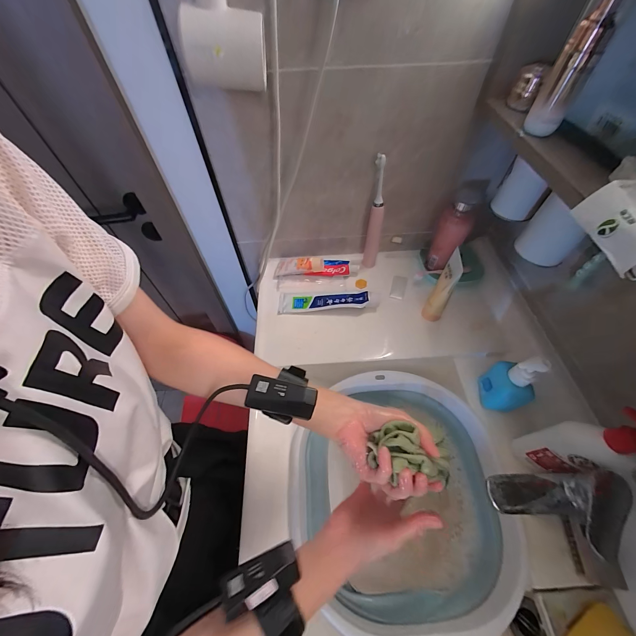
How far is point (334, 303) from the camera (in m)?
0.59
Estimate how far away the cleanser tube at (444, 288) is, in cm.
52.5
